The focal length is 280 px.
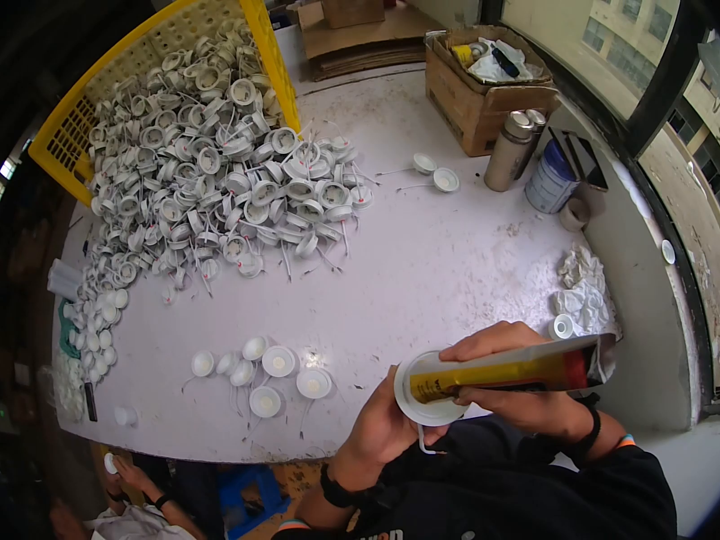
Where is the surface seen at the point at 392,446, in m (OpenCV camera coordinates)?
(0.032, 0.178, 0.237)

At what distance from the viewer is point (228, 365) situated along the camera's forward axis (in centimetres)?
57.3

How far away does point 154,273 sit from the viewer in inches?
28.56

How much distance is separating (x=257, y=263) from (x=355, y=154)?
42.1 centimetres

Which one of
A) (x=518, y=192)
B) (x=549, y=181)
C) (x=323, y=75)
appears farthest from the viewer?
(x=323, y=75)

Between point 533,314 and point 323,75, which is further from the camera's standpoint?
point 323,75

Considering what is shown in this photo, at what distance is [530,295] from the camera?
0.590 meters

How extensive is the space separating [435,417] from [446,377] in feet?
0.252

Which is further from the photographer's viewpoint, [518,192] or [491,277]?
[518,192]

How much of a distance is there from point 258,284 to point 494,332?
0.628 metres

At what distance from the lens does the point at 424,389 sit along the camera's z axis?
172 mm

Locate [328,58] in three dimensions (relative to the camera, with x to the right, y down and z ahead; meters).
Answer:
(-0.142, -0.921, 0.943)

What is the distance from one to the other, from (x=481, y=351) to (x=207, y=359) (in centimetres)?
66.4

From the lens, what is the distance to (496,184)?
671 millimetres

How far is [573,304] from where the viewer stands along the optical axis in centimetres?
53.0

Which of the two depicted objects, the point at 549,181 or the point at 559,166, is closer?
the point at 559,166

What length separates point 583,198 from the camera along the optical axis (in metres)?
0.588

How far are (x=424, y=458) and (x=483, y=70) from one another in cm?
90.8

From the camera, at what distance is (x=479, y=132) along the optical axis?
64.9 centimetres

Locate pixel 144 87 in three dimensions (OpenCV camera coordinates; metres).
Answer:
(-0.723, -0.600, 0.545)

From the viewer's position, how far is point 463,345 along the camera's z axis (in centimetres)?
17.0

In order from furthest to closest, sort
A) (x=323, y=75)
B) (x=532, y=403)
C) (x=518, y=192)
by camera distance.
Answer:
(x=323, y=75)
(x=518, y=192)
(x=532, y=403)

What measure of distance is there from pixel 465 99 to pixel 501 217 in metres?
0.335
